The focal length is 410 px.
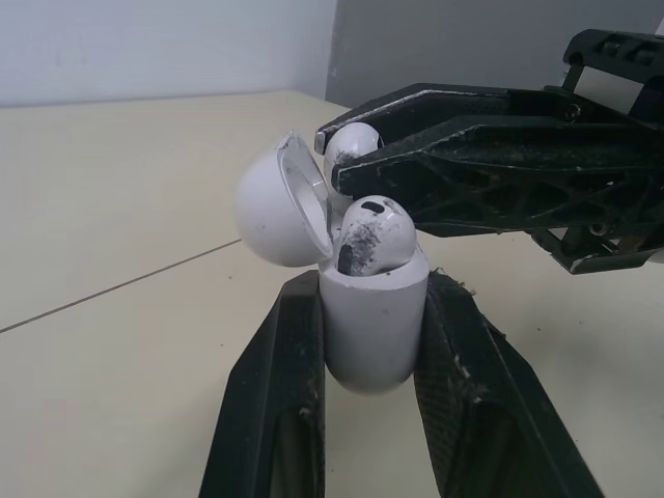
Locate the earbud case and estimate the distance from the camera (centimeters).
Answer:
(371, 337), 7.2 centimeters

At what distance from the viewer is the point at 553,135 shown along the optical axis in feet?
0.28

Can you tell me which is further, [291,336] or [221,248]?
[221,248]

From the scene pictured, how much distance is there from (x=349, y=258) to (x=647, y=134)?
3.06 inches

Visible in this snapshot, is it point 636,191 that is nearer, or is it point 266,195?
point 266,195

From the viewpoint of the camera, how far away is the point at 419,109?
10.0 cm

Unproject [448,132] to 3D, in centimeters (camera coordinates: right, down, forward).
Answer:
(2.3, -2.4, 8.3)

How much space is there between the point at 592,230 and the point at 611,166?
0.074 feet

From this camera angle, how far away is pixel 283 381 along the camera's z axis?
60 mm

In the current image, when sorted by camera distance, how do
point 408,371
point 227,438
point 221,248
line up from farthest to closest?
point 221,248 → point 408,371 → point 227,438

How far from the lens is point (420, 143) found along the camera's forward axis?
0.08m

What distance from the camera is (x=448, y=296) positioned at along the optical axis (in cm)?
7.5

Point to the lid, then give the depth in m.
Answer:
[278, 202], 0.067 m

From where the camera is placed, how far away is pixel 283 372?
0.06 metres

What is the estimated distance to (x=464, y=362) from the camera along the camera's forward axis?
62mm

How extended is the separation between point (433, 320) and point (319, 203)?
3.0 centimetres

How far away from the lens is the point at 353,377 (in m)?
0.08

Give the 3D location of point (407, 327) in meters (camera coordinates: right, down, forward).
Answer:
(0.013, 0.014, 0.073)

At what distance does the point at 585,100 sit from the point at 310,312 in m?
0.10
